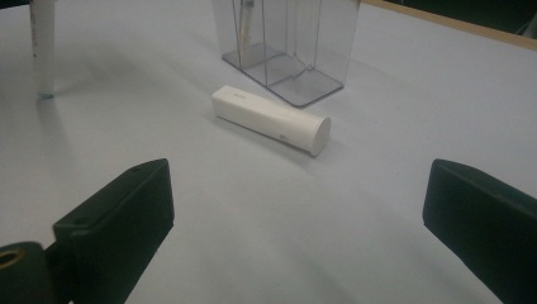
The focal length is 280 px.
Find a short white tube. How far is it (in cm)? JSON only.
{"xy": [280, 122], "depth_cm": 18.0}
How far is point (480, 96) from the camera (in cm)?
23.5
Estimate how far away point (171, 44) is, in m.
0.321
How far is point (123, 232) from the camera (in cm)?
6.0
